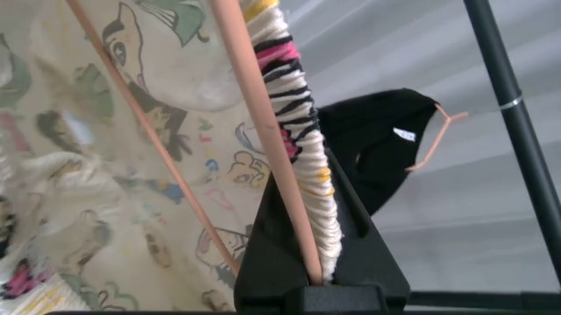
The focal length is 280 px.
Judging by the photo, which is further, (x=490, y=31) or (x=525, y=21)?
(x=525, y=21)

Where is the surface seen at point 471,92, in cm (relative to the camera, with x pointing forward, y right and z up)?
(87.6, 60.5, 20.1)

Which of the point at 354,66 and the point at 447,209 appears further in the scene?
the point at 354,66

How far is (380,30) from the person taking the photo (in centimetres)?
107.1

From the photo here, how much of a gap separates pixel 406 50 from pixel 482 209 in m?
0.591

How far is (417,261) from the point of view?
0.971 m

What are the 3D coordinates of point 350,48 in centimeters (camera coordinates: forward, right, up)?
(116.0, 29.6, 44.5)

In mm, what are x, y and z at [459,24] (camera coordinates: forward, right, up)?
(884, 575, 420)

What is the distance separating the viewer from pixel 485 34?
0.437 m

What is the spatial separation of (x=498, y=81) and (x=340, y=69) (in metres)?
0.815

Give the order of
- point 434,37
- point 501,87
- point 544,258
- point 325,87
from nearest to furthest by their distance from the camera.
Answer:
point 501,87 < point 544,258 < point 434,37 < point 325,87

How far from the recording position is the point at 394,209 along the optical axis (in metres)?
1.036

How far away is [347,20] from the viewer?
1147 millimetres

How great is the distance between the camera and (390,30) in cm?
104.6

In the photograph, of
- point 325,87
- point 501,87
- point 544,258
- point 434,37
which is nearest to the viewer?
point 501,87

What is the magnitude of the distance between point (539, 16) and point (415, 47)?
0.322 metres

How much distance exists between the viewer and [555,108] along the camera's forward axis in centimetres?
74.5

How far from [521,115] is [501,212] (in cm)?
57.3

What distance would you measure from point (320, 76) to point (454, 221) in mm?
773

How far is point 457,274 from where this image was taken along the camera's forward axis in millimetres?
889

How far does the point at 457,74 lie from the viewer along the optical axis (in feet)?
2.957

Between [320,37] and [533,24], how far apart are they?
28.25 inches

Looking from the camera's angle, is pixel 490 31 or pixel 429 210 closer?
pixel 490 31
